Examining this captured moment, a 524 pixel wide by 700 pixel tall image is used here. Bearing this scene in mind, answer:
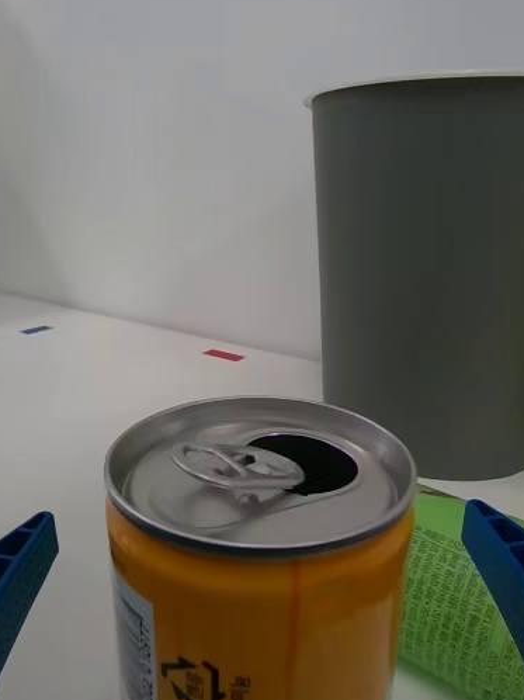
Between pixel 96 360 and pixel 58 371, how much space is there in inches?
1.74

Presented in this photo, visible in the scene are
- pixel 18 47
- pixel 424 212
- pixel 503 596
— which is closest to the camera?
pixel 503 596

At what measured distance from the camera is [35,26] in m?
0.66

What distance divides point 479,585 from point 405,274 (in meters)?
0.18

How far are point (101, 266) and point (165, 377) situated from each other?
0.25 meters

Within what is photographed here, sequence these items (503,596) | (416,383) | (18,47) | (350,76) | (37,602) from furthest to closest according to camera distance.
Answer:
(18,47) > (350,76) > (416,383) > (37,602) > (503,596)

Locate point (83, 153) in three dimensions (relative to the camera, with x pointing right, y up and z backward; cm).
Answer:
(-21.5, 23.6, -66.6)

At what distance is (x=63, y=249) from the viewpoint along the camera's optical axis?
0.73m

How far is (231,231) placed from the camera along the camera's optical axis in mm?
580

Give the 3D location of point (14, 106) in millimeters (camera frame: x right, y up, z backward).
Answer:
(-319, 314, -711)

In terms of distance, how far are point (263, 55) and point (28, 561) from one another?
50.4 centimetres

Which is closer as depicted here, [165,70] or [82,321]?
[165,70]

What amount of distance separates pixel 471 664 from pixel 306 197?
42.6cm

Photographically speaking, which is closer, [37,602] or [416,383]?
[37,602]

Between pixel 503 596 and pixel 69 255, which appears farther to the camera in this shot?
pixel 69 255

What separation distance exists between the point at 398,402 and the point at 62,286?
55.2 cm

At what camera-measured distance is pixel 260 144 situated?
535 millimetres

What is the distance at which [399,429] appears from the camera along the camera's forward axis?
34.8 centimetres

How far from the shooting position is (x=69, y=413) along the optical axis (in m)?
0.43

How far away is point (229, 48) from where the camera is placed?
528mm

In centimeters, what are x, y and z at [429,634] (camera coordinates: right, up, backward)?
(5.7, -9.6, -18.3)

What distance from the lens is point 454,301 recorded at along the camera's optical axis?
306 mm

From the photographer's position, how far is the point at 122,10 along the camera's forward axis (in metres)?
0.58
